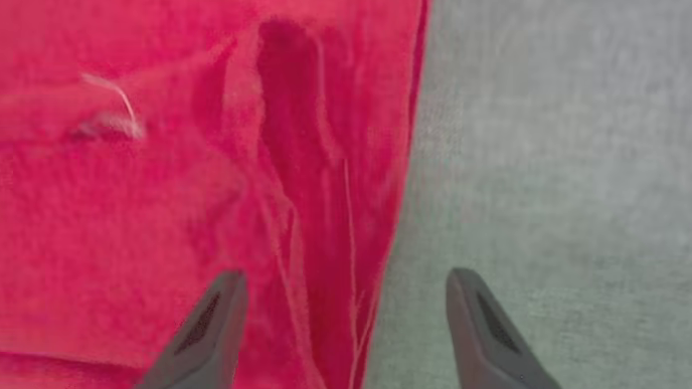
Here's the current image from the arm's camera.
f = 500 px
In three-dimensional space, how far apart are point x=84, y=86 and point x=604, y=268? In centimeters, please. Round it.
about 15cm

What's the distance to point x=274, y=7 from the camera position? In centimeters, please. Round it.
about 14cm

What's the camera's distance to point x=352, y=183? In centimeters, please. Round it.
about 13cm

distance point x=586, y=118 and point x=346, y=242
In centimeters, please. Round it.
about 7cm

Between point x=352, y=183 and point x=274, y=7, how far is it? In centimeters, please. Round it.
about 5cm

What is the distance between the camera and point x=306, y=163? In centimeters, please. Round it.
about 13cm

